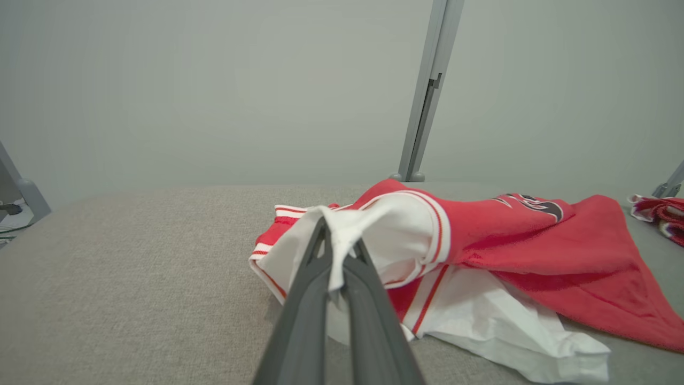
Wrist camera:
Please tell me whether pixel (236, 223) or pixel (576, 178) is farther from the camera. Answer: pixel (576, 178)
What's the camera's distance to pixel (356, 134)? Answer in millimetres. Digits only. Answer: 665
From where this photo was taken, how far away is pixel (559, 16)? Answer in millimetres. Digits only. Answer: 572
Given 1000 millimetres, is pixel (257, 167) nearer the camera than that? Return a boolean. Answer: True
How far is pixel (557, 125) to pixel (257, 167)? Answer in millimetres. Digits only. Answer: 839
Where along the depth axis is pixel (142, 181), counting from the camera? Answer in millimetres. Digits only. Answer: 658
